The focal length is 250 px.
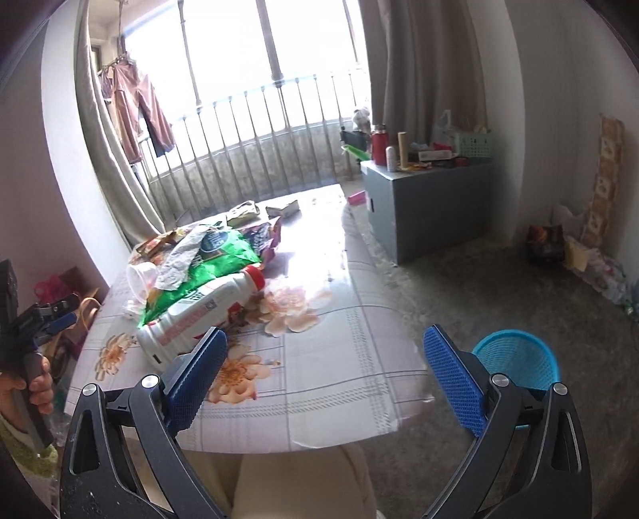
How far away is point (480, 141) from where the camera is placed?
85.0 cm

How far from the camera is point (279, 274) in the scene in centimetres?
38.6

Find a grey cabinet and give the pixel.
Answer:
(431, 199)

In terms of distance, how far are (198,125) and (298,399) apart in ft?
7.257

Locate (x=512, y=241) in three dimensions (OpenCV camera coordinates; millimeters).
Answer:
(936, -107, 996)

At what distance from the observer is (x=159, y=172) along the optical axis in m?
1.784

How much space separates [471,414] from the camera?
0.198ft

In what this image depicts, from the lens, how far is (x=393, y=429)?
17.1 cm

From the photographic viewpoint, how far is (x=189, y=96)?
60.89 inches

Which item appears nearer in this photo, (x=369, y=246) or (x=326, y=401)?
(x=326, y=401)

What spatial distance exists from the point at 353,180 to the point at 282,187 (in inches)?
25.15

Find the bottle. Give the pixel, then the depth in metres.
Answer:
[199, 311], 0.265 metres

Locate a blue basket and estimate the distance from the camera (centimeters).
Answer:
[519, 363], 45.9 centimeters

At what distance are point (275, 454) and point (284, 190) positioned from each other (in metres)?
2.164

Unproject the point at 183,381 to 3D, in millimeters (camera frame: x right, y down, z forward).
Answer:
(-50, 41, 67)

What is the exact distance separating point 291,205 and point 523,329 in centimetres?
85.6

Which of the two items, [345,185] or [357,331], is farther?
[345,185]

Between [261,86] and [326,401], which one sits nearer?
[326,401]

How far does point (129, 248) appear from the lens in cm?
104.9

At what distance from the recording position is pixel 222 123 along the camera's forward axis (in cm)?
168.3
